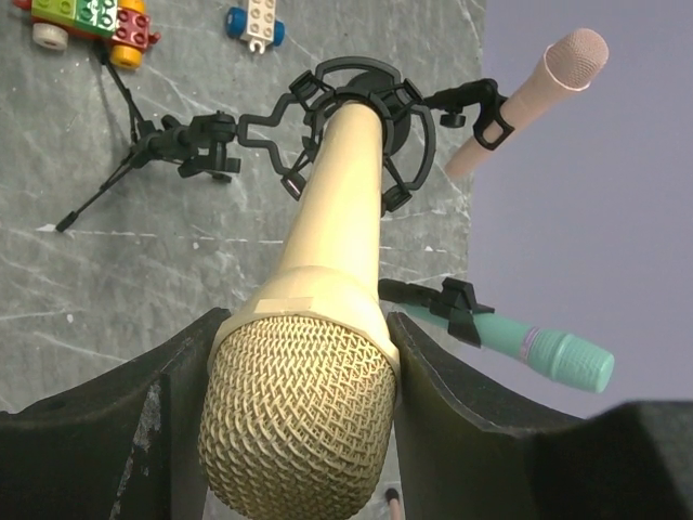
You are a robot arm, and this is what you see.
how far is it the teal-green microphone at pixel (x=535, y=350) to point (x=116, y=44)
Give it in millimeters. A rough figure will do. 478 mm
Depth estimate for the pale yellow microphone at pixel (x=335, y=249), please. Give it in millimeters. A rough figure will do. 134 mm
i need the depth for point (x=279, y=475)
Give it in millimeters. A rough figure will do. 90 mm
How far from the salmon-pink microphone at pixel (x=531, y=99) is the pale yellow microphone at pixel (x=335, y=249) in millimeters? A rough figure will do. 397 mm
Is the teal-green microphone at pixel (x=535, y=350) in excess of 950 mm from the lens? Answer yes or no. no
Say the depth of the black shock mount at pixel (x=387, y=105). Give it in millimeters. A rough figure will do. 275 mm
